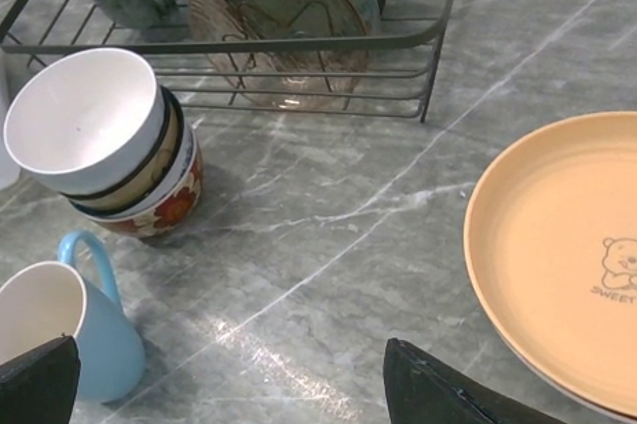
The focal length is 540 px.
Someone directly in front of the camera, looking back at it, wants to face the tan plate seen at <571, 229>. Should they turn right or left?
Left.
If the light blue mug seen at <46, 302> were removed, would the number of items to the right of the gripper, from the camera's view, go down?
No.
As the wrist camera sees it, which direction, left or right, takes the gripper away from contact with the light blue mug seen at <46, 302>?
Right.
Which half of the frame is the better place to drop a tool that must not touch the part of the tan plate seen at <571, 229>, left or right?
Left.
